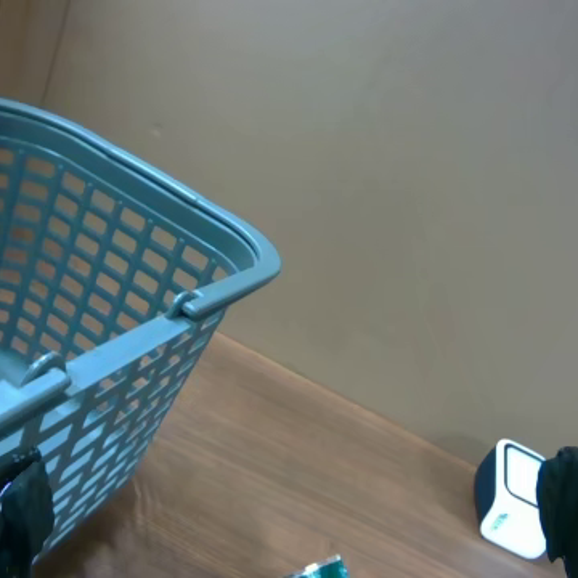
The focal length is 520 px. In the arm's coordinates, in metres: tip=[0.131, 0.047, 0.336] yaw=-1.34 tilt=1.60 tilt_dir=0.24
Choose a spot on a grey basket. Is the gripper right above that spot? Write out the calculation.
Grey basket: pixel (111, 193)
Where the gripper would land: below the image
Gap right in the image ≈ -0.137 m
Gap up in the image ≈ 0.400 m
Image right, in the arm's axes = (cos(yaw), sin(yaw)) = (cos(-1.34), sin(-1.34)) = (0.229, -0.973)
Image up, in the arm's axes = (-sin(yaw), cos(yaw)) = (0.973, 0.229)
Move = gap right × image right + gap up × image up = -0.137 × (0.229, -0.973) + 0.400 × (0.973, 0.229) = (0.358, 0.225) m
Target = tip + move = (0.131, 0.047) + (0.358, 0.225) = (0.489, 0.272) m
Length of the move = √(0.358² + 0.225²) = 0.423 m
Lined up (within 0.02 m)? 0.423 ≥ 0.02, so no
